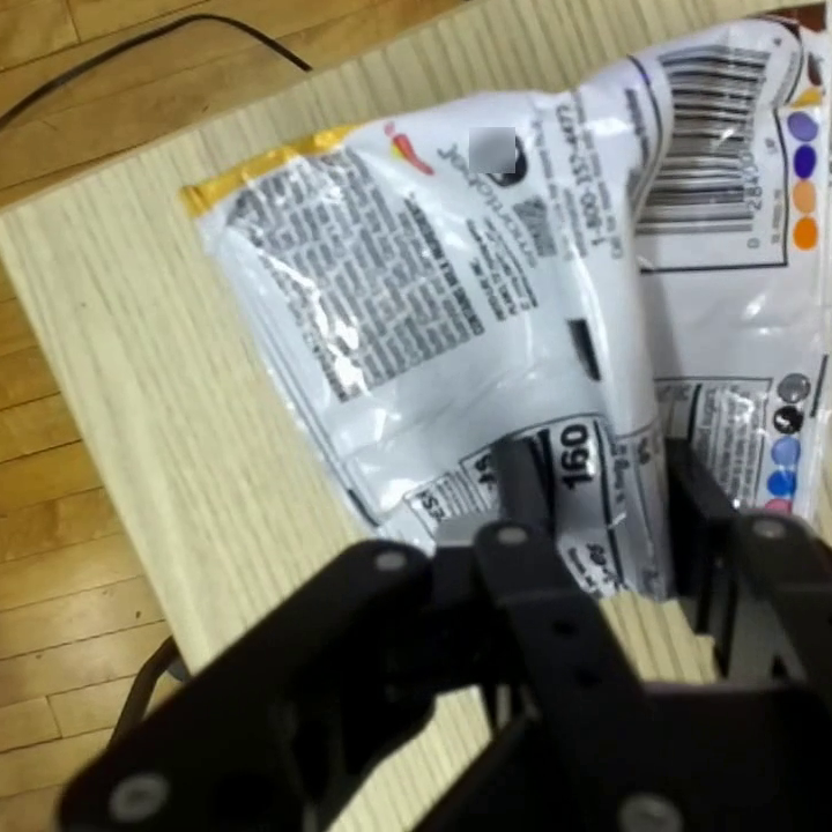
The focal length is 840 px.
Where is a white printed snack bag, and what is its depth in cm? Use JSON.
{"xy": [410, 279], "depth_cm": 14.8}
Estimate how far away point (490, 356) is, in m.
0.149
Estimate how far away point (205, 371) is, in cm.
20.1
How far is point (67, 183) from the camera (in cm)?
19.6
